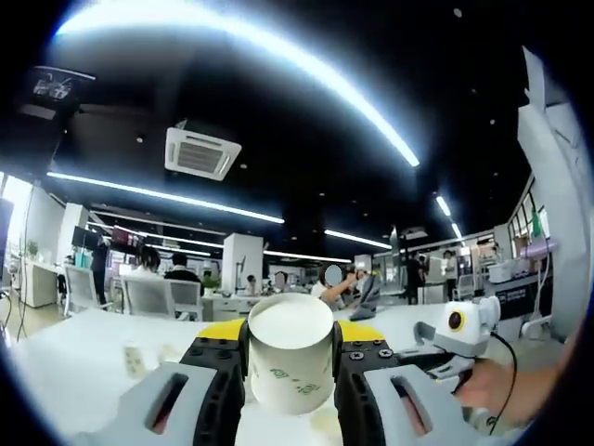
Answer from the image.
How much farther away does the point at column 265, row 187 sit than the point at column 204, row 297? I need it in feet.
Approx. 3.0 feet.
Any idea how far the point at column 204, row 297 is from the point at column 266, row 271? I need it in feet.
Approx. 9.1 feet.
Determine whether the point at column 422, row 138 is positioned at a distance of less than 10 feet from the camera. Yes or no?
Yes.
